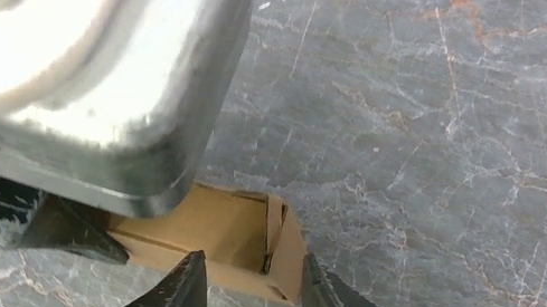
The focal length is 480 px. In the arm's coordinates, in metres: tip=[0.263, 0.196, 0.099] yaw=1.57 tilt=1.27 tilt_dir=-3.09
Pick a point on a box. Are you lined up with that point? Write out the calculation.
Box: at (238, 224)
Where the gripper would land if it went straight down: (253, 261)
Gap right in the picture ~ -0.006 m
Gap up in the picture ~ 0.014 m
Picture right, in the arm's axes = (cos(yaw), sin(yaw)) = (cos(1.57), sin(1.57)) = (0.001, 1.000)
Picture up, in the arm's axes = (-sin(yaw), cos(yaw)) = (-1.000, 0.001)
Move = gap right * picture right + gap up * picture up = -0.006 * (0.001, 1.000) + 0.014 * (-1.000, 0.001) = (-0.014, -0.006) m
Goal = tip + move = (0.263, 0.196) + (-0.014, -0.006) = (0.249, 0.190) m
Distance to move = sqrt((-0.014)**2 + (-0.006)**2) = 0.015 m
Lined up (within 0.02 m)? 0.015 < 0.02, so yes
